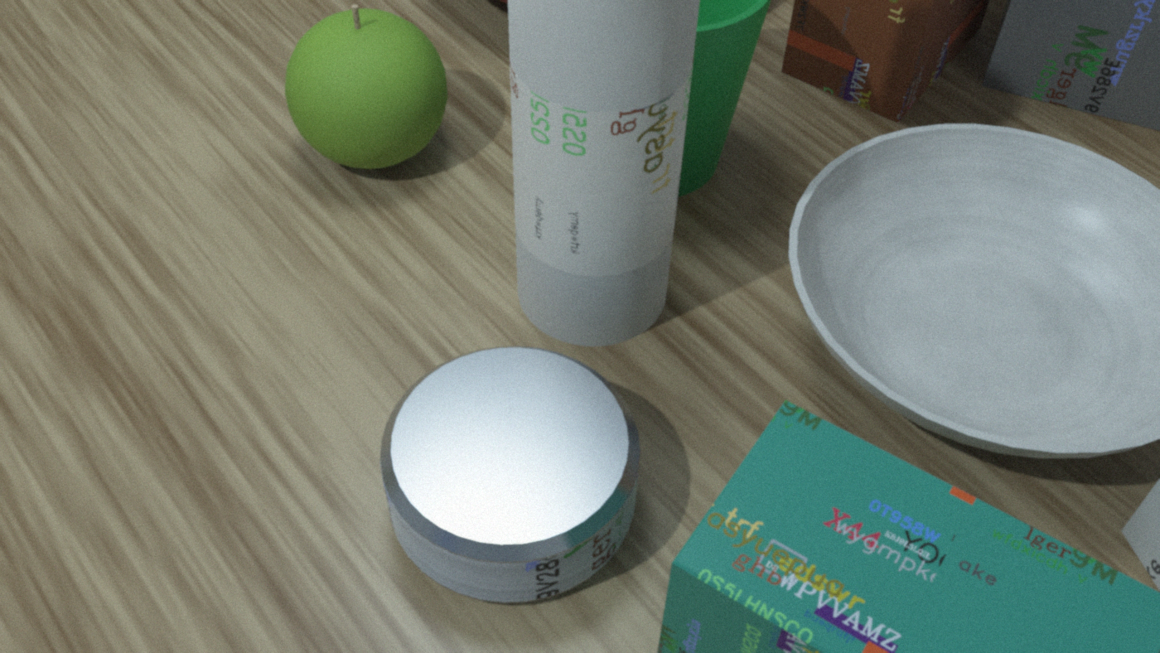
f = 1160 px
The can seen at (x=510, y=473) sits 36.8 centimeters from the camera.
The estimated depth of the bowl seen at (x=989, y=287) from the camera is 46.6 centimeters.
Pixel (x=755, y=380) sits 43.8 centimeters from the camera.
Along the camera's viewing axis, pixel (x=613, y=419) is 38.2 centimeters out.
